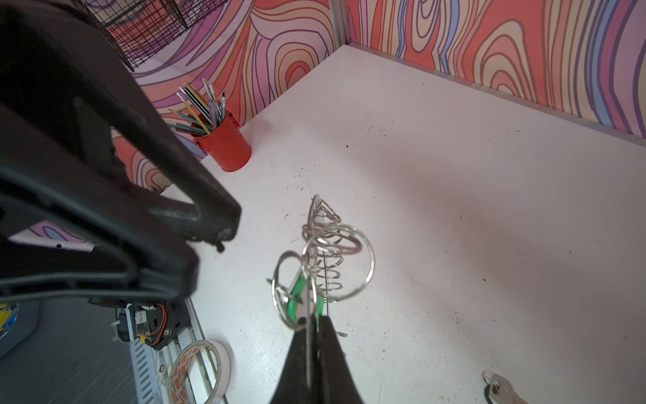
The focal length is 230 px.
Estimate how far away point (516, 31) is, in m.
0.411
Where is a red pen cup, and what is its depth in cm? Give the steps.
Pixel: (225, 143)
Opposite edges: (213, 129), (241, 167)
Size in the image = sqrt((241 - 213)^2 + (167 - 129)^2) = 47 px
Physical size: about 10.6 cm
Depth = focal length * physical size / size in the image = 230 * 10.6 / 47 = 51.9 cm
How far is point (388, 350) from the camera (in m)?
0.309
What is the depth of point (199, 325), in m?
0.408
